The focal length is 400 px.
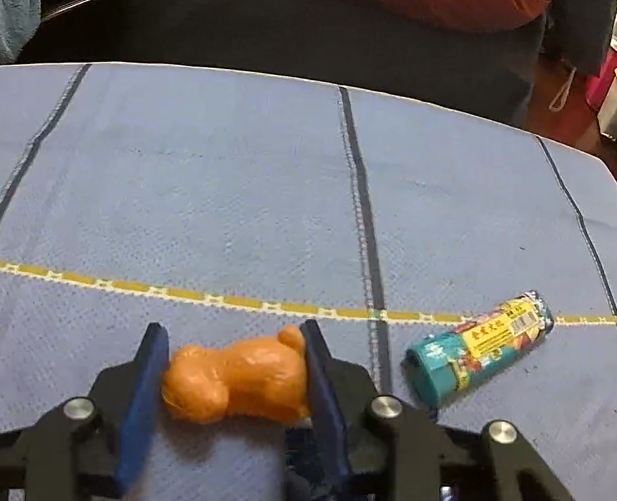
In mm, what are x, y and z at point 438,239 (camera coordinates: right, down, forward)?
(61, -5, 178)

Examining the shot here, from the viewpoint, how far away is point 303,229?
164 millimetres

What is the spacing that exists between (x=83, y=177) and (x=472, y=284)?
0.180 metres

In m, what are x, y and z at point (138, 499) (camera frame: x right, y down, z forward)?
(-0.046, 0.075, 0.093)

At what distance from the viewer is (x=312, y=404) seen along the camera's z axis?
9.9 centimetres

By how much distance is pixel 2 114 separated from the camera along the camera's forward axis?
168 millimetres

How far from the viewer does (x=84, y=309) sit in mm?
122

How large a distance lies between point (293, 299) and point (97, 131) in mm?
129

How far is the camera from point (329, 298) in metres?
0.148

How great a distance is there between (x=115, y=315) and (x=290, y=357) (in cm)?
6.4

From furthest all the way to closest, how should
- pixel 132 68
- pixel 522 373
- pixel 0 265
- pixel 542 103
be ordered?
pixel 542 103 → pixel 132 68 → pixel 522 373 → pixel 0 265

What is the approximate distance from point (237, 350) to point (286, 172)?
98 mm

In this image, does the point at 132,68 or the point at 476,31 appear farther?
the point at 476,31

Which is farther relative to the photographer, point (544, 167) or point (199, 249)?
point (544, 167)

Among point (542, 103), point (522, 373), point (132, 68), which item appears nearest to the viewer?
point (522, 373)

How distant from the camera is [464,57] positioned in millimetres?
330

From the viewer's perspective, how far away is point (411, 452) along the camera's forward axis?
6.6cm

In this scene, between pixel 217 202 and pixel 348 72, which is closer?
pixel 217 202

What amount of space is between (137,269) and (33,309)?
0.043m

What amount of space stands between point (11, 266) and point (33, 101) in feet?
0.382

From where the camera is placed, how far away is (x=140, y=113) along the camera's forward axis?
0.609 ft

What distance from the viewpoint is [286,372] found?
104 mm

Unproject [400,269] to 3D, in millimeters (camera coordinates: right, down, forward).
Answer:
(38, 8, 163)
